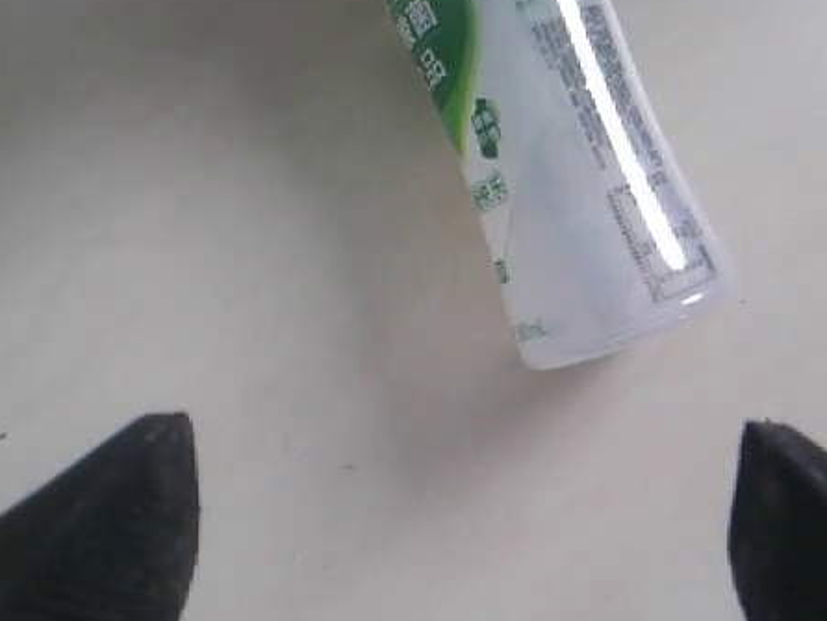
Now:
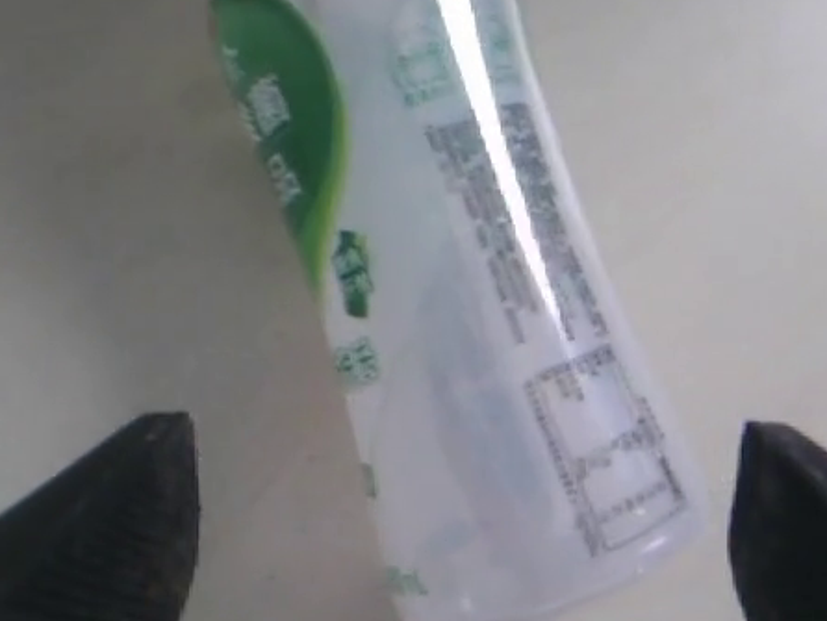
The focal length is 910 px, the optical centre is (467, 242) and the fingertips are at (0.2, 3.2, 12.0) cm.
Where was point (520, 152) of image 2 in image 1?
[596, 40]
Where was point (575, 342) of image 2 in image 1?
[640, 169]
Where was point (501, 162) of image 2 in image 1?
[584, 47]
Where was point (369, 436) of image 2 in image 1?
[502, 240]
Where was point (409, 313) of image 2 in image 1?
[526, 153]
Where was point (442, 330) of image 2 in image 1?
[549, 163]
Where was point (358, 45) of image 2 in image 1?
out of view
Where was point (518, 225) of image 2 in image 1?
[598, 90]
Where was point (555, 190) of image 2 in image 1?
[622, 66]
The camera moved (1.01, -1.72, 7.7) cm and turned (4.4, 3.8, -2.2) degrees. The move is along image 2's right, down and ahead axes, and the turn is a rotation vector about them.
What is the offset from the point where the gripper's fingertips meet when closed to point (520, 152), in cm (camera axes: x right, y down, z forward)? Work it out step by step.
Match in image 1: (596, 40)
Lens distortion: small
Corrected for the turn = (596, 40) rotated by (-4.4, -3.8, 2.2) degrees = (540, 117)
Shift in y = 117 − 152 = -35 px
Pixels from centre = 117 − 242 = -125 px
Depth = (focal length × move down − pixels from centre × move ahead) ÷ shift = (910 × (-1.72) − (-125) × 7.7) ÷ (-35) = (-1565.2 − (-962.5)) ÷ (-35) = -602.7 ÷ (-35) = 17.2 cm
Right of the camera = (x − centre x) × depth ÷ focal length = (520 − 467) × 17.2 ÷ 910 = 1.0 cm
Down from the camera = (y − centre y) × depth ÷ focal length = (152 − 242) × 17.2 ÷ 910 = -1.7 cm
Offset = (right, down, depth) − fingertips = (1.0, -1.7, 17.2) − (0.2, 3.2, 12.0) = (0.8, -4.9, 5.2) cm
Between the fingers? no
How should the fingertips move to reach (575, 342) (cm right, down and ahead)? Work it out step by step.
Match in image 1: (640, 169)
Lens distortion: small
Corrected for the turn = (640, 169) rotated by (-4.4, -3.8, 2.2) degrees = (579, 245)
Shift in y = 245 − 342 = -97 px
Pixels from centre = 245 − 242 = 3 px
Depth = (focal length × move down − pixels from centre × move ahead) ÷ shift = (910 × (-1.72) − 3 × 7.7) ÷ (-97) = (-1565.2 − 23.1) ÷ (-97) = -1588.3 ÷ (-97) = 16.4 cm
Right of the camera = (x − centre x) × depth ÷ focal length = (575 − 467) × 16.4 ÷ 910 = 1.9 cm
Down from the camera = (y − centre y) × depth ÷ focal length = (342 − 242) × 16.4 ÷ 910 = 1.8 cm
Offset = (right, down, depth) − fingertips = (1.9, 1.8, 16.4) − (0.2, 3.2, 12.0) = (1.7, -1.4, 4.4) cm
Between the fingers? no
